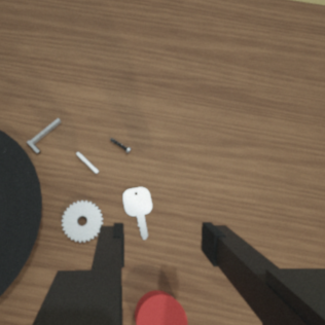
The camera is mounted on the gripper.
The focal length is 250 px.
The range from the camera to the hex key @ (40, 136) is 248 millimetres.
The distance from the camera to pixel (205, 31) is 338 millimetres.
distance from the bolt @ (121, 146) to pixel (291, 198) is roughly 181 millimetres
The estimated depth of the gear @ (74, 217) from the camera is 225 millimetres.
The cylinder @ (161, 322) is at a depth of 197 millimetres.
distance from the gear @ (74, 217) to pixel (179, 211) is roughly 102 millimetres
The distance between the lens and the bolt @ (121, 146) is 260 millimetres.
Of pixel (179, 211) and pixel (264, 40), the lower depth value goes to pixel (179, 211).
